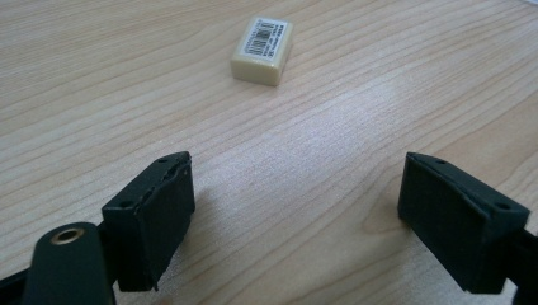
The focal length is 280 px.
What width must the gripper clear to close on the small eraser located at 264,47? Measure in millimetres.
Best guess: 23 mm.
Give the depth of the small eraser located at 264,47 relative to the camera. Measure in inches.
5.0 in or so.
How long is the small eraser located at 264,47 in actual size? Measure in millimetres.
Estimated 33 mm.
